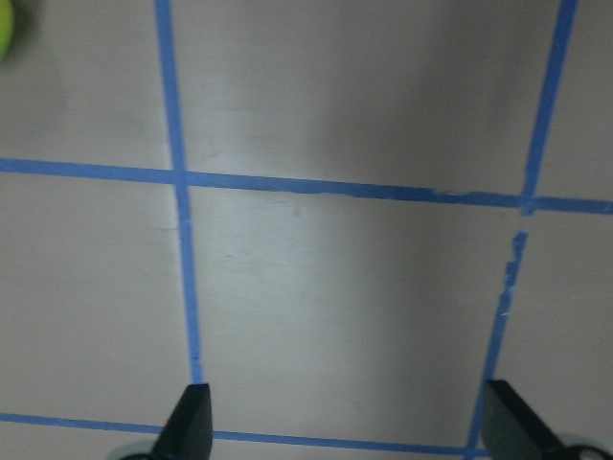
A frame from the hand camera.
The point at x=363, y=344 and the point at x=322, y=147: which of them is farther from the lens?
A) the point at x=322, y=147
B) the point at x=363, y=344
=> B
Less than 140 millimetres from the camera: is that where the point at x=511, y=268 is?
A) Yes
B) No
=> B
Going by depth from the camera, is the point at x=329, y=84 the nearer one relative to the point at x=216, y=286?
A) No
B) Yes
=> B
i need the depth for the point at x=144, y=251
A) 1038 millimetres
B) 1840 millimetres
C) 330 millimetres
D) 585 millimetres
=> C
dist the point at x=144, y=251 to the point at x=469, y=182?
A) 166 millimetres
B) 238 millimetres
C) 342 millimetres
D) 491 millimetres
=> B
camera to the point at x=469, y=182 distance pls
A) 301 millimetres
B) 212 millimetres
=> A
